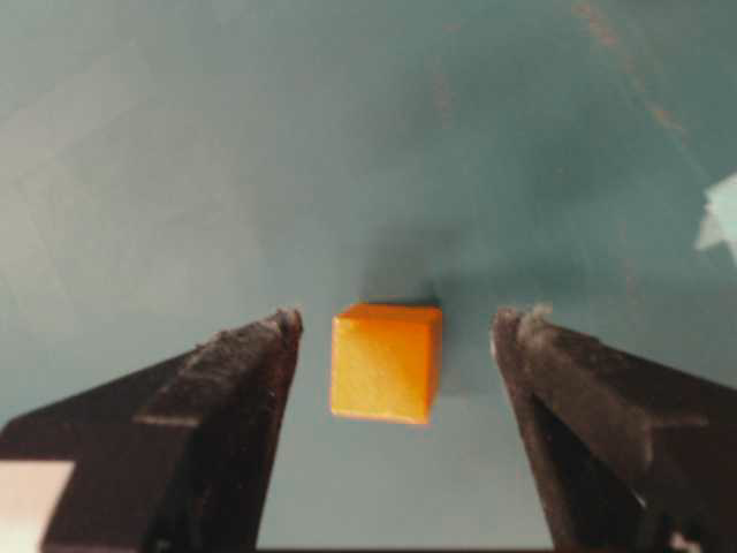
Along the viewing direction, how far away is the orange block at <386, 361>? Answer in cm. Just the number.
18.1
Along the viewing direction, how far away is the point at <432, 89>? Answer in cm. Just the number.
19.4
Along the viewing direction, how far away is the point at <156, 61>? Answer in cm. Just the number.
21.0
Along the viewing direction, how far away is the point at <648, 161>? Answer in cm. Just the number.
18.5
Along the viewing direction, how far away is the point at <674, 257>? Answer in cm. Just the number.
18.7
